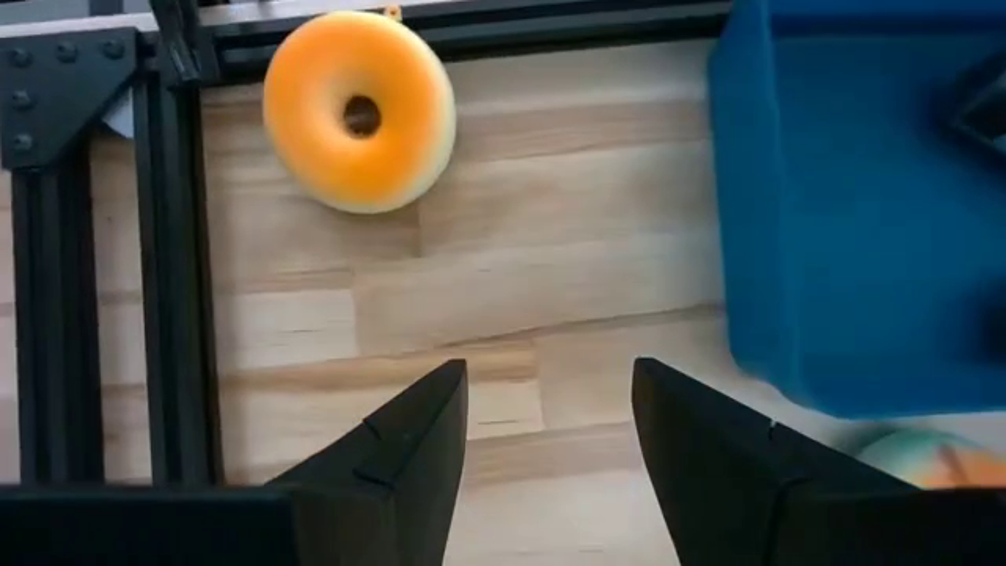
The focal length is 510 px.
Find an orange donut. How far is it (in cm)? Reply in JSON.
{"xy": [357, 109], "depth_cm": 21.8}
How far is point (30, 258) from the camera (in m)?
0.226
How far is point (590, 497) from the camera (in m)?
0.236
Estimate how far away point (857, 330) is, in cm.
24.2
